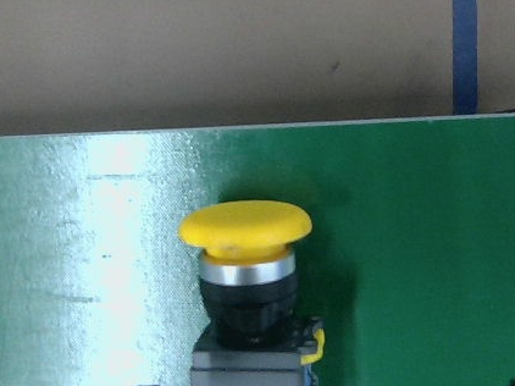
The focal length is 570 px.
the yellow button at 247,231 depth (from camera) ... 0.165 meters
